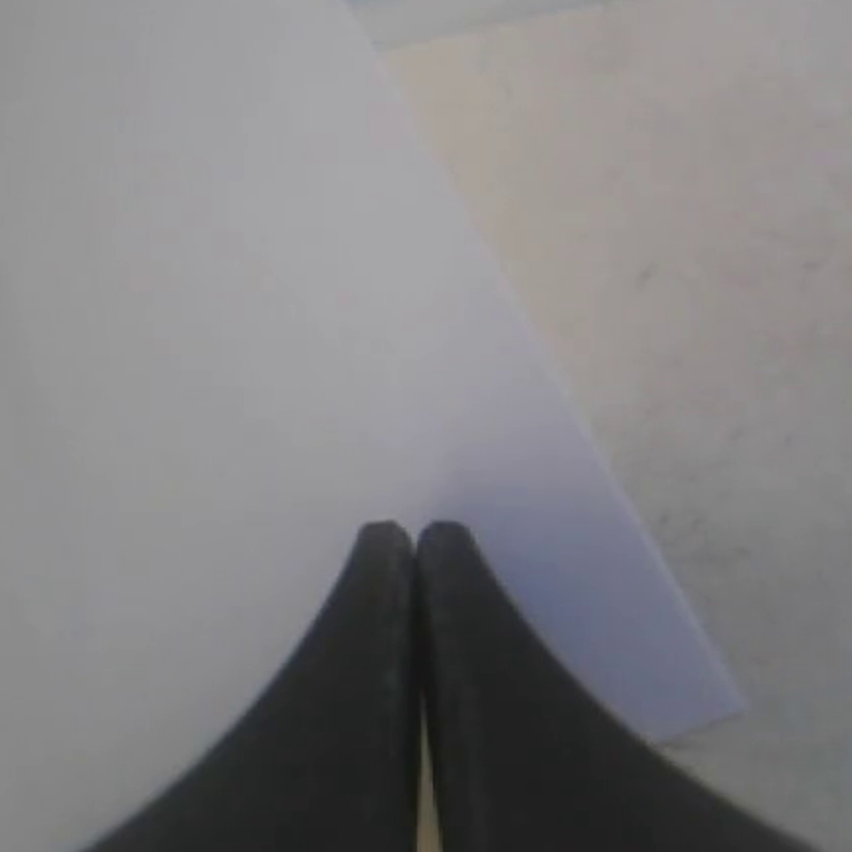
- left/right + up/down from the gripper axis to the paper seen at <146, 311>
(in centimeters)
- To center the paper seen at <146, 311> on the tool axis, the gripper moves 4.0 centimeters to the left and 2.6 centimeters up.
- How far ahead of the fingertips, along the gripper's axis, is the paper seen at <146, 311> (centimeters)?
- Around 4.1 centimeters to go.
